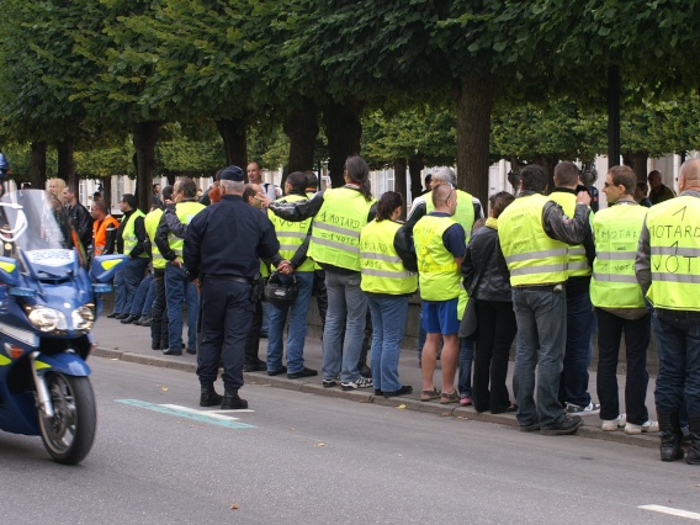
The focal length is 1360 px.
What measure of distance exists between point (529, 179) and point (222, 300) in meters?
2.79

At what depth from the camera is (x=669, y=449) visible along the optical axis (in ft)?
30.4

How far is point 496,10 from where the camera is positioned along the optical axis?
690 inches

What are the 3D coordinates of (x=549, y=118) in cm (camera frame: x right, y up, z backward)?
(647, 467, -4392)

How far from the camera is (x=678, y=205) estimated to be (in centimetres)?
911

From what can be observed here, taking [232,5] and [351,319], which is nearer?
[351,319]

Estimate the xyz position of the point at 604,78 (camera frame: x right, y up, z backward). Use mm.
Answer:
(3979, 2881, -21112)

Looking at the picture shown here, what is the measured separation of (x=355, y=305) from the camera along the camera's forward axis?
12.8 metres

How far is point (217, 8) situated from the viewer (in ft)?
77.7

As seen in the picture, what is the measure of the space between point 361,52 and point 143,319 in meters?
5.01

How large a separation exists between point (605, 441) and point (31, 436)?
4211 millimetres

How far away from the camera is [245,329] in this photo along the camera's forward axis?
452 inches

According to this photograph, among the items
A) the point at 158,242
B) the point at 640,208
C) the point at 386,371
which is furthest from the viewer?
the point at 158,242

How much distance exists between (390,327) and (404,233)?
0.87 metres

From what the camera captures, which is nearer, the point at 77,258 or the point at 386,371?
the point at 77,258

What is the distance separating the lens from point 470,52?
59.0ft

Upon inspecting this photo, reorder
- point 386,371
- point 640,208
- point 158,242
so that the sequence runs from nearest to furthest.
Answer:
point 640,208
point 386,371
point 158,242

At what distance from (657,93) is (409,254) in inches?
453

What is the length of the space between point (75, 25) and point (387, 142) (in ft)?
72.3

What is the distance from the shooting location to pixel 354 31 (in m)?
19.3

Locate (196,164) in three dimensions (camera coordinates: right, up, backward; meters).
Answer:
(-7.27, 4.64, -64.45)

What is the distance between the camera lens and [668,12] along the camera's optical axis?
15.2 metres

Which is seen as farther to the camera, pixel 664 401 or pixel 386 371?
pixel 386 371
